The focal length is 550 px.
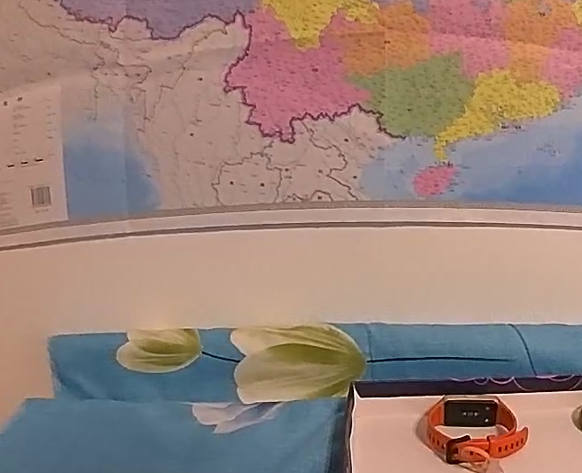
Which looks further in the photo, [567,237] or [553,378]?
[567,237]

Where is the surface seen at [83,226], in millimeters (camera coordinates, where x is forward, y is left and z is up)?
(534, 210, 19)

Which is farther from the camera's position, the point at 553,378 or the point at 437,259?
the point at 437,259

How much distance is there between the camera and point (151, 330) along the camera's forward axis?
53.6cm

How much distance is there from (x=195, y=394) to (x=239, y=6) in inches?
14.04

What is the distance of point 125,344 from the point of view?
1.717 ft

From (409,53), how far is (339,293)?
224 mm

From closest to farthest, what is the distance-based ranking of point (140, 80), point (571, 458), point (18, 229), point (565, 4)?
point (571, 458), point (565, 4), point (140, 80), point (18, 229)

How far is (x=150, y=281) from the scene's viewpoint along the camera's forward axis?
1.741 ft

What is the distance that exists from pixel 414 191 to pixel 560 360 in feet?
0.664

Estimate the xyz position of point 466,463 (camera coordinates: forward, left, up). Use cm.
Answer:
(33.0, -11.5, -14.9)

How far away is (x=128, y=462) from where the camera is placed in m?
0.370

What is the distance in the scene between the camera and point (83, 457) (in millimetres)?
380

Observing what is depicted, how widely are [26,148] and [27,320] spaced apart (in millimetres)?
183

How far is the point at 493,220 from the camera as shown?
0.470 meters

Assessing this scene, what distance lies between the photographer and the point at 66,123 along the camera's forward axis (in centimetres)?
51.9

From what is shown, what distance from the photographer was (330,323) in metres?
0.506

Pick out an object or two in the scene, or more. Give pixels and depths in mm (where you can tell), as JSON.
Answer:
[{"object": "large coloured wall map", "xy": [392, 8], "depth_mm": 452}, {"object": "orange silicone watch band", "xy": [472, 426]}]
